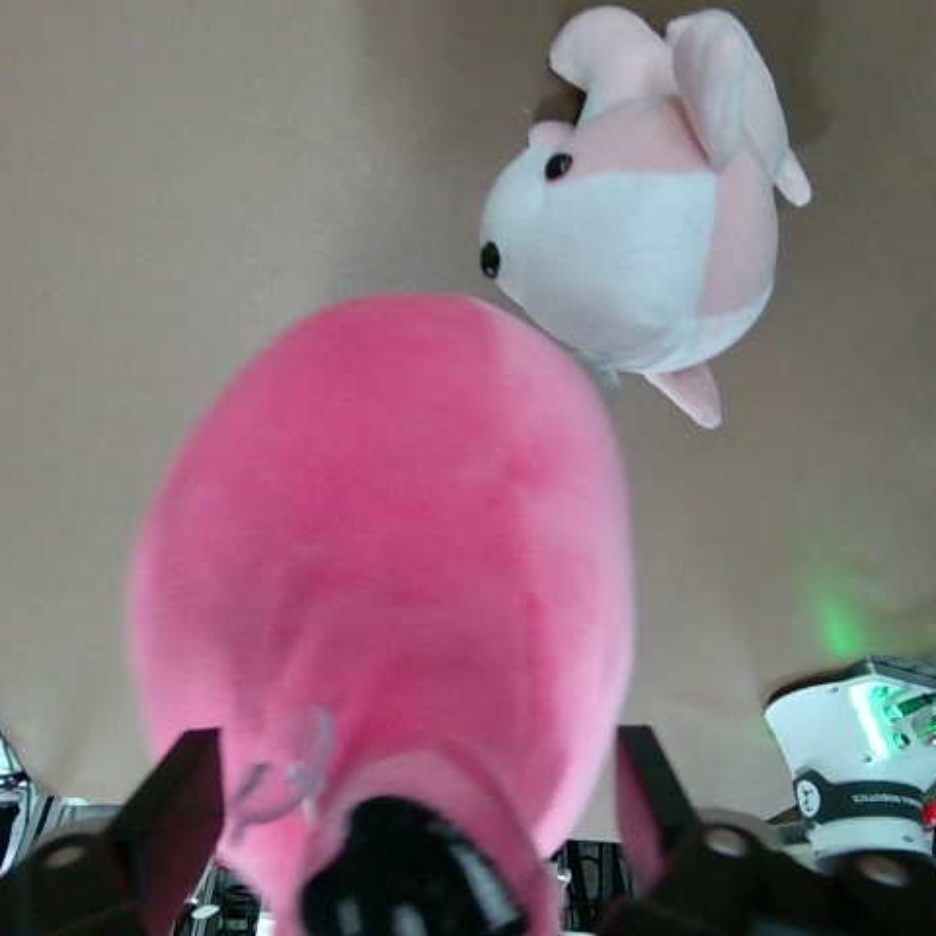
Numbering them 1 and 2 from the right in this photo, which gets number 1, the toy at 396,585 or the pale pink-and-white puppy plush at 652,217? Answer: The pale pink-and-white puppy plush.
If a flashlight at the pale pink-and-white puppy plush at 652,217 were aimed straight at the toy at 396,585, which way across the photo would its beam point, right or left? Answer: Left.
